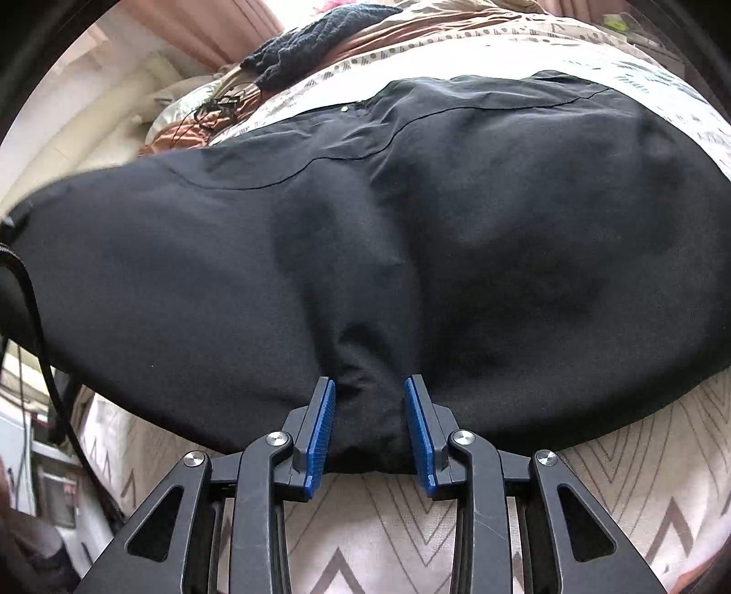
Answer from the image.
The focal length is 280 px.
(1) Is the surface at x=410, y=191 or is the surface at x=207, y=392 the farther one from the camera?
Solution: the surface at x=410, y=191
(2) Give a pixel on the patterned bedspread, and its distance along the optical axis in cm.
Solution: x=375, y=526, 10 centimetres
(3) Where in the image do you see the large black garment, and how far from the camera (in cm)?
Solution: x=457, y=229, 13 centimetres
